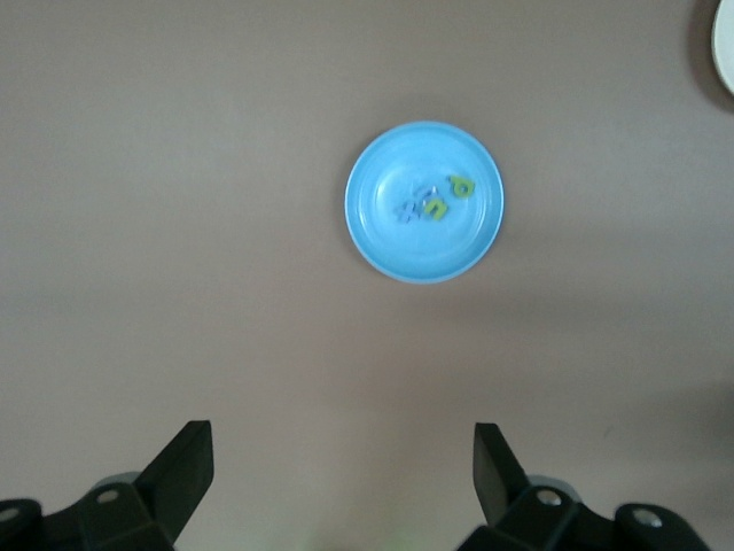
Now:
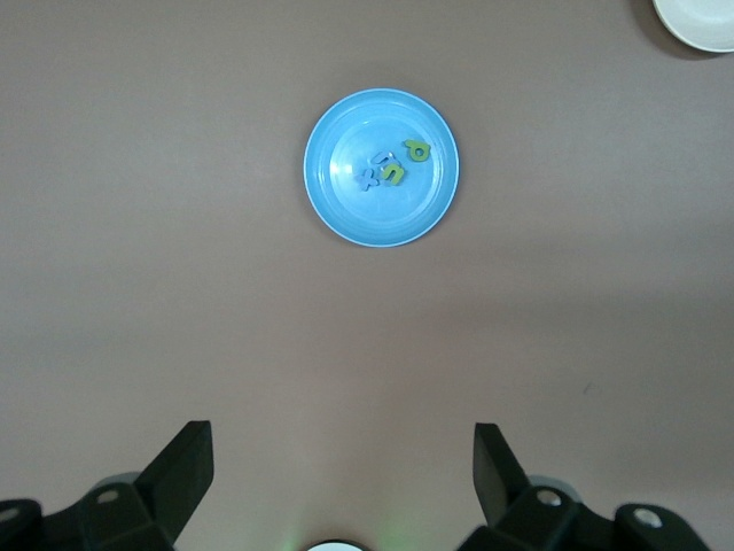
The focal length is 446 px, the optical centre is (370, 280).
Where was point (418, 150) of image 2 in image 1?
[462, 187]
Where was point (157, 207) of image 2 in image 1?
[188, 223]
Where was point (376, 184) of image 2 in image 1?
[417, 217]
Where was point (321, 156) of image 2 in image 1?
[363, 185]
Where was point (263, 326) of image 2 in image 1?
[287, 351]
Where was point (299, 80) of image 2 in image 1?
[347, 106]
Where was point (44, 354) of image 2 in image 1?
[57, 363]
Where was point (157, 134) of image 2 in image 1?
[194, 149]
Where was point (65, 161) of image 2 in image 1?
[95, 168]
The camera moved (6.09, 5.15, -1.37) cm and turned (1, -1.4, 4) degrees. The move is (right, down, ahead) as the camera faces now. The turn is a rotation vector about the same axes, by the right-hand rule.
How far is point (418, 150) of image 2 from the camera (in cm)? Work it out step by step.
In image 1: (462, 187)
Lens distortion: small
With the camera's turn undone = (462, 187) rotated by (-1, 1.4, -4) degrees = (467, 188)
Disparity in x = 467 - 418 = 49 px
Pixels from centre = 467 - 370 = 97 px
Depth = (focal length · move right - pixels from centre · move ahead) / disparity = (446 · 6.09 - 97 · (-1.37)) / 49 = (2716.14 - (-132.89)) / 49 = 2849.03 / 49 = 58.1 cm
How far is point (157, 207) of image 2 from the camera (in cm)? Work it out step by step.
In image 1: (188, 223)
Lens distortion: small
With the camera's turn undone = (188, 223) rotated by (-1, 1.4, -4) degrees = (198, 244)
Disparity in x = 198 - 157 = 41 px
Pixels from centre = 198 - 370 = -172 px
Depth = (focal length · move right - pixels from centre · move ahead) / disparity = (446 · 6.09 - (-172) · (-1.37)) / 41 = (2716.14 - 235.64) / 41 = 2480.5 / 41 = 60.5 cm
